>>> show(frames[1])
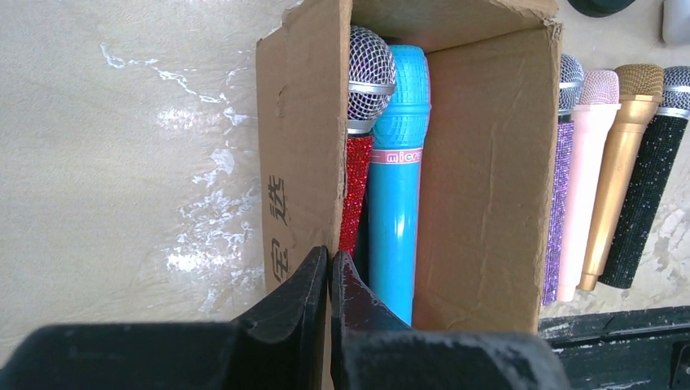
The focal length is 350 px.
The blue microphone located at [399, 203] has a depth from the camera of 231 mm.
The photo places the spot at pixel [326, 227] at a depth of 148 mm.
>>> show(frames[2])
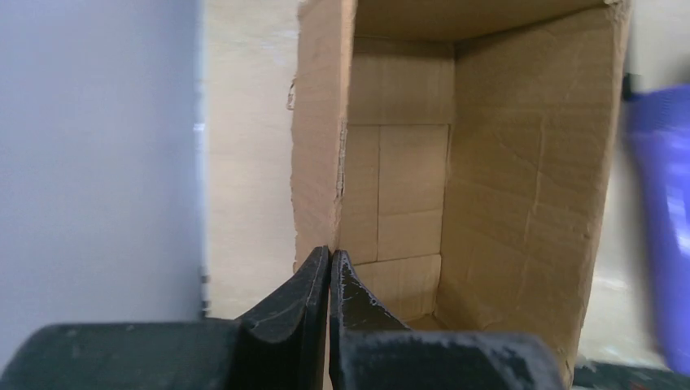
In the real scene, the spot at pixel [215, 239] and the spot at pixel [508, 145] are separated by 292 mm, point to point.
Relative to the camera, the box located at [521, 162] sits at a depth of 239 mm.
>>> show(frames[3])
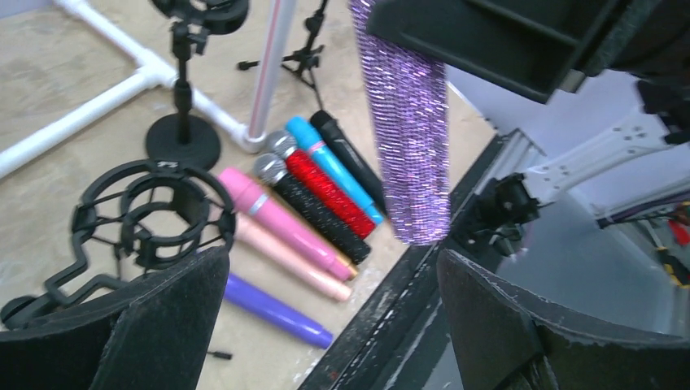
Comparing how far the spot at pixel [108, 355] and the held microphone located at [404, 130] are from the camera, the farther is the held microphone located at [404, 130].
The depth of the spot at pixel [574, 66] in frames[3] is 145 mm.
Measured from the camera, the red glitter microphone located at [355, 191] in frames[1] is 215 mm away.
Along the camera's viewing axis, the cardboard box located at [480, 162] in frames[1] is 233 mm out.
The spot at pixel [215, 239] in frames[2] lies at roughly 368 mm from the camera.
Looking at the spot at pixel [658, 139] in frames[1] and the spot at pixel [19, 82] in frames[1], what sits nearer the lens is the spot at pixel [19, 82] in frames[1].
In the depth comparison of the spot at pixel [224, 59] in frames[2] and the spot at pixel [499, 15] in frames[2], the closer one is the spot at pixel [499, 15] in frames[2].
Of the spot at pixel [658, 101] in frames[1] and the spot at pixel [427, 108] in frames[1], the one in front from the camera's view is the spot at pixel [427, 108] in frames[1].
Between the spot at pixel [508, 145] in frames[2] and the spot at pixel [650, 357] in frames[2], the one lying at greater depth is the spot at pixel [650, 357] in frames[2].
